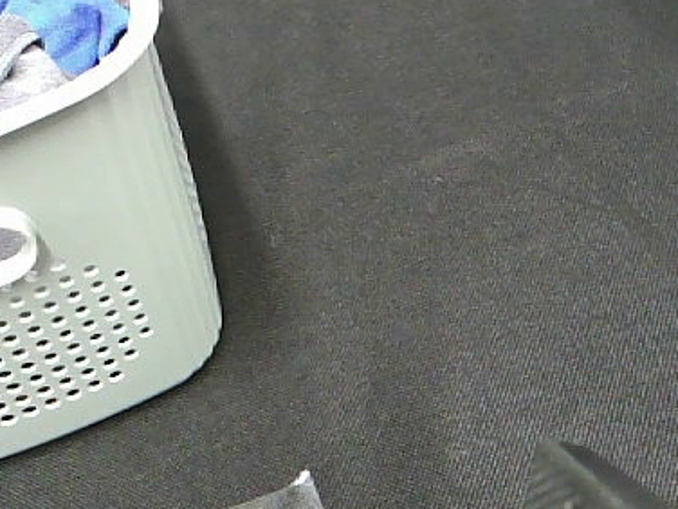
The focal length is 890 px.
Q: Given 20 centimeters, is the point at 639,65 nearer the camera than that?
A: no
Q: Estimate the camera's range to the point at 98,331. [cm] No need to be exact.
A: That's 37 centimeters.
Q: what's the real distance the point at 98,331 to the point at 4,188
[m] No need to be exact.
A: Somewhere around 0.09 meters.
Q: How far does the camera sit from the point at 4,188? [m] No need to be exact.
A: Depth: 0.29 meters.
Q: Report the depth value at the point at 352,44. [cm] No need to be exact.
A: Approximately 60 centimeters.
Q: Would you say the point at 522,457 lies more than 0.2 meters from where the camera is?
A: yes
